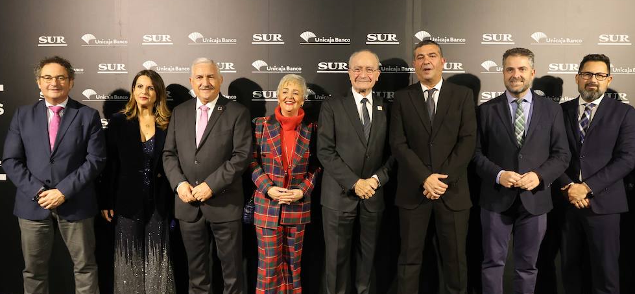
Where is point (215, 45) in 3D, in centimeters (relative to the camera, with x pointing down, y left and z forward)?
(-88, 87, 387)

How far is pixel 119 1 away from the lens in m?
3.98

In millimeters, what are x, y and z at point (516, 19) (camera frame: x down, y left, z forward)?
(-1050, -1649, 3627)

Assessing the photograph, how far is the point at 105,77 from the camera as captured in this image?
3.98 metres

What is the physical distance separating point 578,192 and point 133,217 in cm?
319

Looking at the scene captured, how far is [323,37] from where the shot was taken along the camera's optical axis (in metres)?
3.77

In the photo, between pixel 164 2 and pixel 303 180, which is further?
pixel 164 2

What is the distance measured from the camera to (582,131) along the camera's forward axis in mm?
3091

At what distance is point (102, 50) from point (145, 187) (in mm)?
1459

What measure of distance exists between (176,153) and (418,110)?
1.78 metres

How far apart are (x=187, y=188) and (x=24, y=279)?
1388 mm

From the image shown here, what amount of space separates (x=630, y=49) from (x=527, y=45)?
82cm

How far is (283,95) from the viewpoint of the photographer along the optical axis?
3.14 m

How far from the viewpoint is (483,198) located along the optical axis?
3.21 metres

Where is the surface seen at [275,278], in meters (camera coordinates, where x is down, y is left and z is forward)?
(0.97, 0.30, 3.26)

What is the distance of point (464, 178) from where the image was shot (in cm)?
310

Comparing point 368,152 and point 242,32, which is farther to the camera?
point 242,32

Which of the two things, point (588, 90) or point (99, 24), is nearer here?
point (588, 90)

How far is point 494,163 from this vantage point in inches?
123

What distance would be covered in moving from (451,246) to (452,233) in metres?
0.10

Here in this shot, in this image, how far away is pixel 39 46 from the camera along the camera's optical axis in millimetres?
4051
